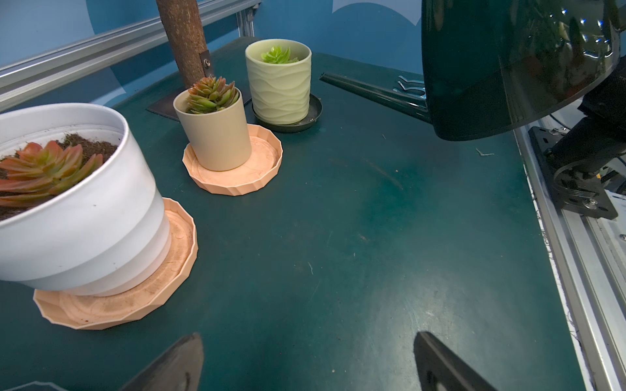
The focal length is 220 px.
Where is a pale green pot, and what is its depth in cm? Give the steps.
Pixel: (280, 91)
Edges: (249, 86), (310, 83)
Apparent span = √((310 - 249)² + (86 - 83)²) = 61 px
True span ≈ 10.0 cm
Distance = focal length × true span / apparent span = 220 × 10.0 / 61 = 36.1 cm
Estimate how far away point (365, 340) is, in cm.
20.4
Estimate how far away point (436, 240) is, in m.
0.271
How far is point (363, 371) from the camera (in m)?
0.189
